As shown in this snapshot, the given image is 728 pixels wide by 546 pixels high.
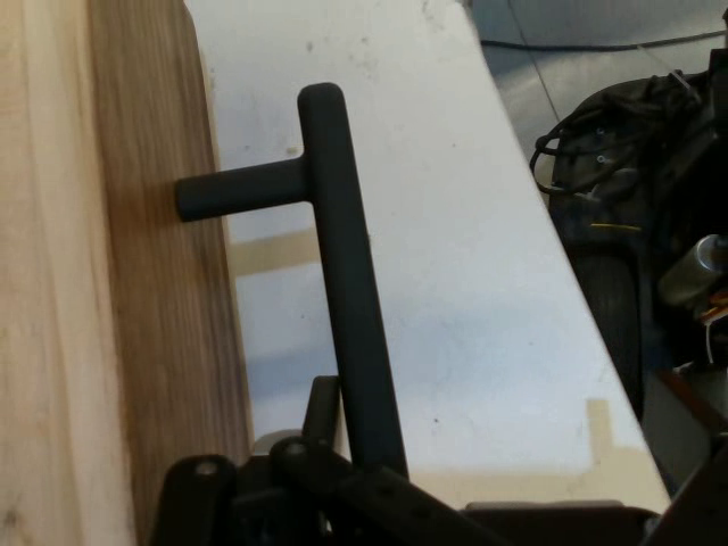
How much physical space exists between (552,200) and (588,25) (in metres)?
0.33

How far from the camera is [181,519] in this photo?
106mm

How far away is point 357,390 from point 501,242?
11.8cm

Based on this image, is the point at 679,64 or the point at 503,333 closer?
the point at 503,333

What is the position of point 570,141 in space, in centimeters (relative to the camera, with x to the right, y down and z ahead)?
(21.1, -13.4, 70.9)

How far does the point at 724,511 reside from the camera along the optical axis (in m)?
0.10

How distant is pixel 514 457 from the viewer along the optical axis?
24.7 cm

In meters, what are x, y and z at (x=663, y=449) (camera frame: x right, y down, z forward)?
(0.070, 0.041, 0.162)

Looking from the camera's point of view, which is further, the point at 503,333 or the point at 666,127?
the point at 666,127

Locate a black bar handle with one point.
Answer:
(347, 295)

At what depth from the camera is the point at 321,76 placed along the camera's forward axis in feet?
0.95

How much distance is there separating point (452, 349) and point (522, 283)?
37mm

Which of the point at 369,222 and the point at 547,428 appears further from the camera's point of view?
the point at 369,222

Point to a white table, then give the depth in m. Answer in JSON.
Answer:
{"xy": [478, 284], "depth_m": 0.262}

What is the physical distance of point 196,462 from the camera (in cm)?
12.3

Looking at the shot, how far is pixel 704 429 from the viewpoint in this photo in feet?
0.45

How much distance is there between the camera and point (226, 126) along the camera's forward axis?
289 millimetres

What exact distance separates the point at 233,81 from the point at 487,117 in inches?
4.24

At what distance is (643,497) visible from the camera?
0.785 ft
